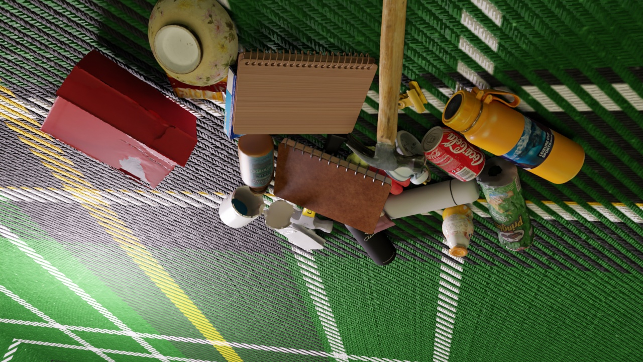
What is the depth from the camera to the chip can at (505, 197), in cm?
88.8
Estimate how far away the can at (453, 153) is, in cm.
80.5
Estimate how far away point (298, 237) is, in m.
1.12
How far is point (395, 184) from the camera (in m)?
0.86
